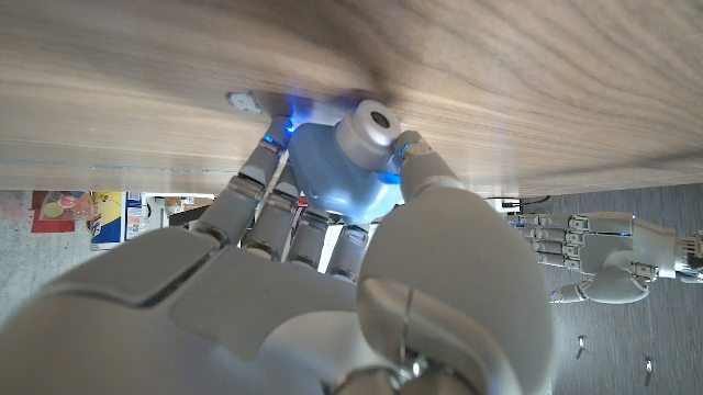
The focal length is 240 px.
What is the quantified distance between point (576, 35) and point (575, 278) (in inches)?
89.40

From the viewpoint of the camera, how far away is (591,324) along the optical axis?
159.7 cm

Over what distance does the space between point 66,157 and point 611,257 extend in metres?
0.685

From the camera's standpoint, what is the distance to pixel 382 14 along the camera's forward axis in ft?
0.267

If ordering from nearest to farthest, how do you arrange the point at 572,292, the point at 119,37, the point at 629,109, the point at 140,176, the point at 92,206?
the point at 119,37 < the point at 629,109 < the point at 140,176 < the point at 572,292 < the point at 92,206

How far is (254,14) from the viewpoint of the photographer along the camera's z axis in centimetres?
8.0

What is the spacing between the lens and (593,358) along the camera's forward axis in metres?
1.586

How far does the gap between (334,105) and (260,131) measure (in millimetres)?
68

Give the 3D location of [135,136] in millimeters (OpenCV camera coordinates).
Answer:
(-161, -47, 186)

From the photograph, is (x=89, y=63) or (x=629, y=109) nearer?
(x=89, y=63)

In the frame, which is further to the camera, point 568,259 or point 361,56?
point 568,259

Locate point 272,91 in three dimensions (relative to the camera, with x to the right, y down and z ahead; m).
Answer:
(-0.039, -0.054, 0.128)

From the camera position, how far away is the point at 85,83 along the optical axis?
0.116m

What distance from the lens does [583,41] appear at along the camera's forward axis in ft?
0.317

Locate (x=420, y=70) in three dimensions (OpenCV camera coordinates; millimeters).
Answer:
(34, -57, 113)

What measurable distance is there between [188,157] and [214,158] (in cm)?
2.4

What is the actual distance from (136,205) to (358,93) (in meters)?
0.879

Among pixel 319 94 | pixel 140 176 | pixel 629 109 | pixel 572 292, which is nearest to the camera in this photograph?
pixel 319 94

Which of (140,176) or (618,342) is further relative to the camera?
(618,342)

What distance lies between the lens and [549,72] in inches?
4.62

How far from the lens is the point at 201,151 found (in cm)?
23.1

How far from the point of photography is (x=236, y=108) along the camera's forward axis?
0.473 feet

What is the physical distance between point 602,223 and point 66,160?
2.262 ft
